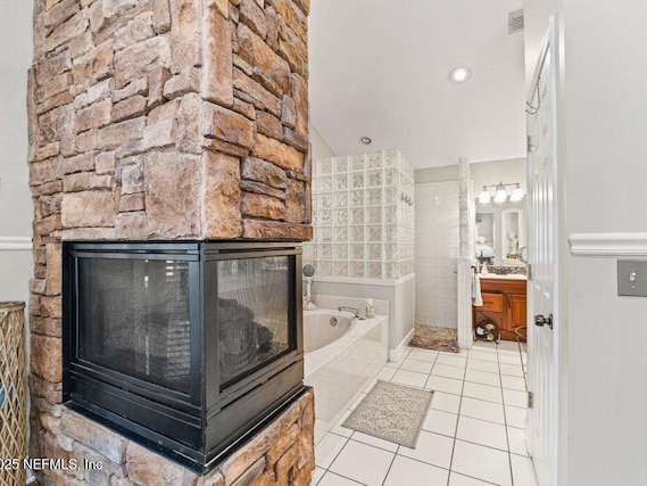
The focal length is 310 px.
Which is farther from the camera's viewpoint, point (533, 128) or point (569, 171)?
point (533, 128)

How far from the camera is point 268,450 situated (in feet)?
3.79

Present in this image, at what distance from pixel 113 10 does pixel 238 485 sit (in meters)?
1.70

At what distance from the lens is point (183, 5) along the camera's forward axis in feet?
3.19

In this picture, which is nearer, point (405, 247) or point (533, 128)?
point (533, 128)

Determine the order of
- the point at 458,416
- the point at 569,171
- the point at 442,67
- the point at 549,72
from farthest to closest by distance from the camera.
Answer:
1. the point at 442,67
2. the point at 458,416
3. the point at 549,72
4. the point at 569,171

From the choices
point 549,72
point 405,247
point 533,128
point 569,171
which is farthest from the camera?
point 405,247

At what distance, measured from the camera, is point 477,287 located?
142 inches

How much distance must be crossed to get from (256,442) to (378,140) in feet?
11.4

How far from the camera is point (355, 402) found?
2.50m

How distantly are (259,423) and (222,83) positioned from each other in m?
1.18

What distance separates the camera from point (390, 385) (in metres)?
2.74

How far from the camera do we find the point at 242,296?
1.17 m

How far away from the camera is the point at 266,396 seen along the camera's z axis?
4.01ft

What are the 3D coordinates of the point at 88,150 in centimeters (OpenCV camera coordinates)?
(-91, -36, 127)

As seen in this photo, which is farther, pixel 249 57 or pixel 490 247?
pixel 490 247

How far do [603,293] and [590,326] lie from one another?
0.11 metres

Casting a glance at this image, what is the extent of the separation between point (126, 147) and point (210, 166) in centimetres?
39

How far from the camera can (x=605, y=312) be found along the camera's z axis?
0.96 metres

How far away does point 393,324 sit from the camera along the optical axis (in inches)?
129

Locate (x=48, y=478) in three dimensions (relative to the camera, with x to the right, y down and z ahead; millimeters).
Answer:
(-1205, 1036, 1439)

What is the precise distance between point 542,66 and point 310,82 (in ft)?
7.38

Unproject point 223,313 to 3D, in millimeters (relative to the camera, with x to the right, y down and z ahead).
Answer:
(-339, 242, 1089)
